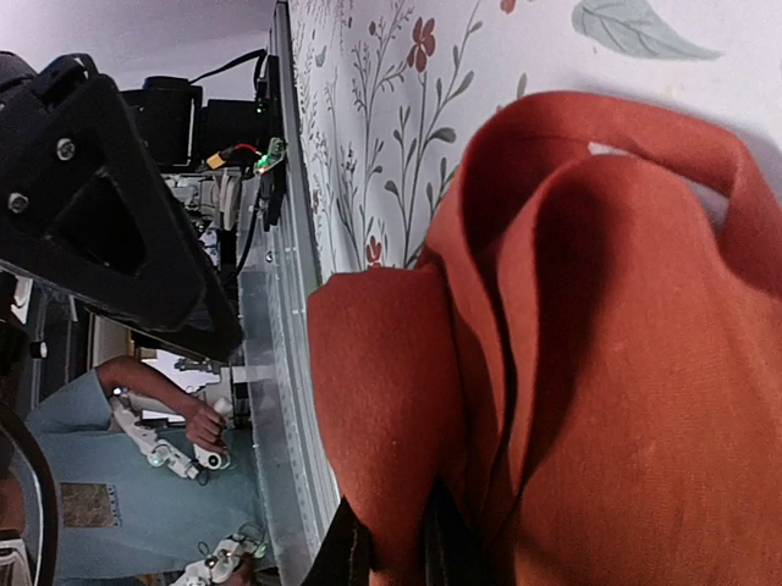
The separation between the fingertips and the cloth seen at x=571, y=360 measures 0.057 meters.
